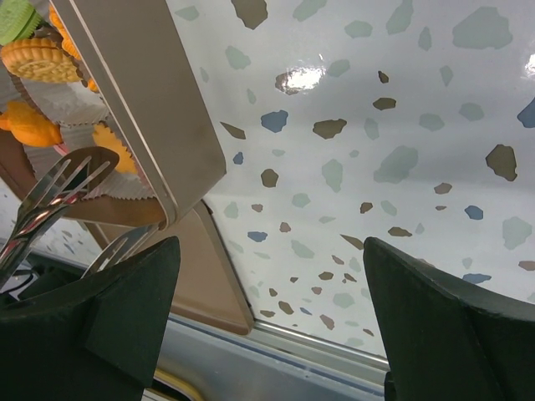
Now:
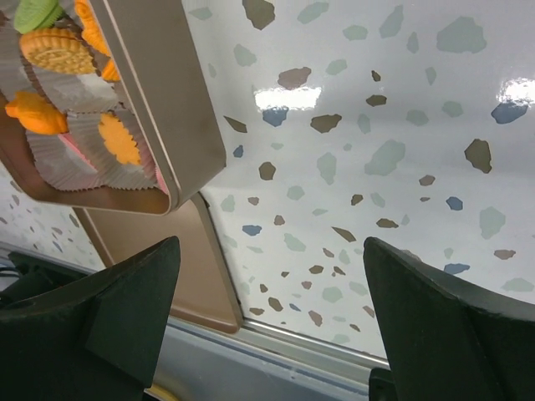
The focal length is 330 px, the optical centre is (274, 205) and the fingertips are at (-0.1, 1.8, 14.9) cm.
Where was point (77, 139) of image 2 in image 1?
[72, 149]
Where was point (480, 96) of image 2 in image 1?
[504, 97]
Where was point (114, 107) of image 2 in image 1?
[105, 117]
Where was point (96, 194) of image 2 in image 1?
[98, 203]
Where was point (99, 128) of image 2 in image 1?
[93, 137]
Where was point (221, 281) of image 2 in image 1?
[229, 285]
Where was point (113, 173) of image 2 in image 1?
[112, 182]
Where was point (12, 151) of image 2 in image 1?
[10, 164]
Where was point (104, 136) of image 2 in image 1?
[99, 145]
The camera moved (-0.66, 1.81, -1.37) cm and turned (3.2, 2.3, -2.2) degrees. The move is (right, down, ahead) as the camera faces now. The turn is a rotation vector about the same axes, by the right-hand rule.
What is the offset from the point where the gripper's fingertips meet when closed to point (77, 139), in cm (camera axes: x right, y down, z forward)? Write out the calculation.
In image 1: (72, 149)
Lens distortion: small
With the camera's turn undone = (72, 149) rotated by (-3.2, -2.3, 2.2) degrees = (57, 159)
Disparity in x = 57 − 77 = -20 px
Pixels from centre = 57 − 274 = -217 px
Depth = (focal length × move right − pixels from centre × move ahead) ÷ disparity = (330 × (-0.66) − (-217) × (-1.37)) ÷ (-20) = (-217.8 − 297.29) ÷ (-20) = -515.09 ÷ (-20) = 25.8 cm
Right of the camera ≈ -15.6 cm
Down from the camera ≈ -5.3 cm
From the fingertips = (right, down, depth) − fingertips = (-15.6, -5.3, 25.8) − (-0.1, 1.8, 14.9) = (-15.5, -7.1, 10.9) cm
Would the fingertips close on that exact spot? no
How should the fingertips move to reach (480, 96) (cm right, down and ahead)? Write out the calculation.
In image 1: (504, 97)
Lens distortion: small
With the camera's turn undone = (504, 97) rotated by (-3.2, -2.3, 2.2) degrees = (485, 128)
Disparity in y = 128 − 96 = 32 px
Pixels from centre = 128 − 205 = -77 px
Depth = (focal length × move down − pixels from centre × move ahead) ÷ disparity = (330 × 1.81 − (-77) × (-1.37)) ÷ 32 = (597.3 − 105.49) ÷ 32 = 491.81 ÷ 32 = 15.4 cm
Right of the camera ≈ 9.8 cm
Down from the camera ≈ -5.2 cm
From the fingertips = (right, down, depth) − fingertips = (9.8, -5.2, 15.4) − (-0.1, 1.8, 14.9) = (9.9, -7.0, 0.5) cm
Would the fingertips close on that exact spot? no
